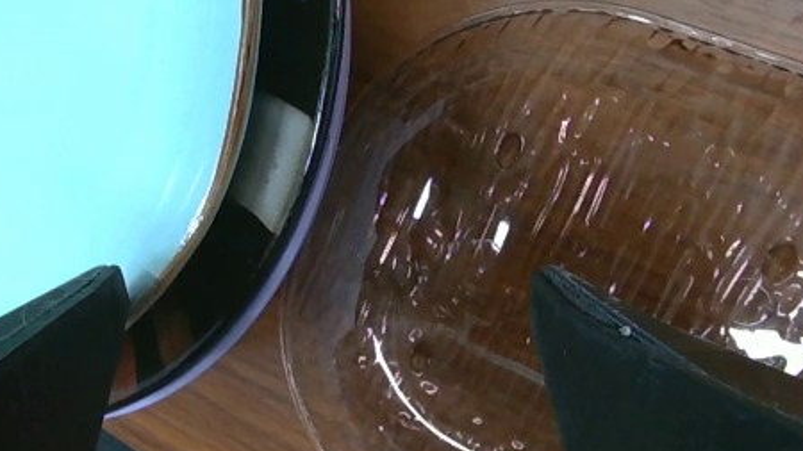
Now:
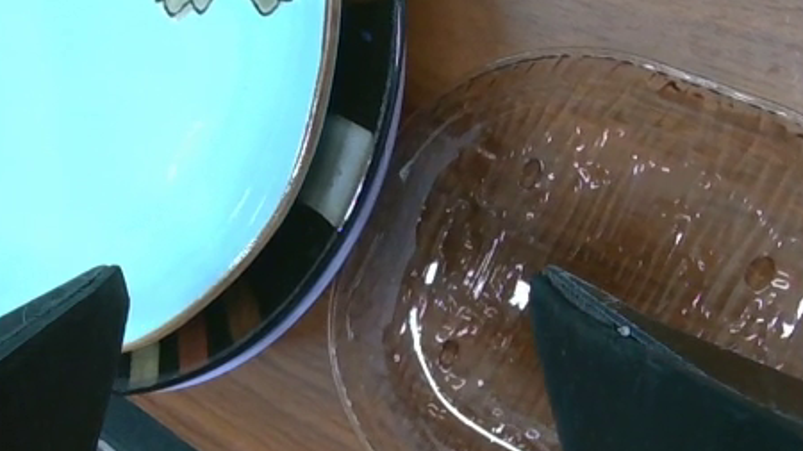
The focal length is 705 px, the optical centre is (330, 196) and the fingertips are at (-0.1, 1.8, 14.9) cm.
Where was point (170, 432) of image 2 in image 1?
[120, 442]
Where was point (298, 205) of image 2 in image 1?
[229, 205]
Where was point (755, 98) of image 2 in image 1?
[781, 59]
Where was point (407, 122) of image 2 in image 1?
[362, 94]
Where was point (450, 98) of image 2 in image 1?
[412, 65]
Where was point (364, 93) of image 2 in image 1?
[300, 67]
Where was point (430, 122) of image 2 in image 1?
[390, 93]
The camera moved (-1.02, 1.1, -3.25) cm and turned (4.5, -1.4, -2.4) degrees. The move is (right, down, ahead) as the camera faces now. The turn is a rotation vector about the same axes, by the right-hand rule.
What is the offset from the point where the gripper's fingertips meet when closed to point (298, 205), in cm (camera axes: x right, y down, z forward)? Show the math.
In image 1: (229, 205)
Lens distortion: small
With the camera's turn undone = (229, 205) rotated by (-4.5, 1.4, 2.4) degrees = (245, 257)
Parallax in x = 245 − 298 = -53 px
Pixels from centre = 245 − 330 = -85 px
Depth = (focal length × move right − pixels from centre × move ahead) ÷ parallax = (705 × (-1.02) − (-85) × (-3.25)) ÷ (-53) = (-719.1 − 276.25) ÷ (-53) = -995.35 ÷ (-53) = 18.8 cm
Right of the camera = (x − centre x) × depth ÷ focal length = (298 − 330) × 18.8 ÷ 705 = -0.9 cm
Down from the camera = (y − centre y) × depth ÷ focal length = (205 − 196) × 18.8 ÷ 705 = 0.2 cm
From the fingertips = (right, down, depth) − fingertips = (-0.9, 0.2, 18.8) − (-0.1, 1.8, 14.9) = (-0.8, -1.6, 3.9) cm
Between the fingers? no
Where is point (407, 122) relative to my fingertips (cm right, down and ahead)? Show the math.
In image 1: (362, 94)
Lens distortion: small
With the camera's turn undone = (362, 94) rotated by (-4.5, 1.4, 2.4) degrees = (382, 152)
Parallax in y = 152 − 122 = 30 px
Pixels from centre = 152 − 196 = -44 px
Depth = (focal length × move down − pixels from centre × move ahead) ÷ parallax = (705 × 1.1 − (-44) × (-3.25)) ÷ 30 = (775.5 − 143) ÷ 30 = 632.5 ÷ 30 = 21.1 cm
Right of the camera = (x − centre x) × depth ÷ focal length = (407 − 330) × 21.1 ÷ 705 = 2.3 cm
Down from the camera = (y − centre y) × depth ÷ focal length = (122 − 196) × 21.1 ÷ 705 = -2.2 cm
From the fingertips = (right, down, depth) − fingertips = (2.3, -2.2, 21.1) − (-0.1, 1.8, 14.9) = (2.4, -4.0, 6.2) cm
Between the fingers? no
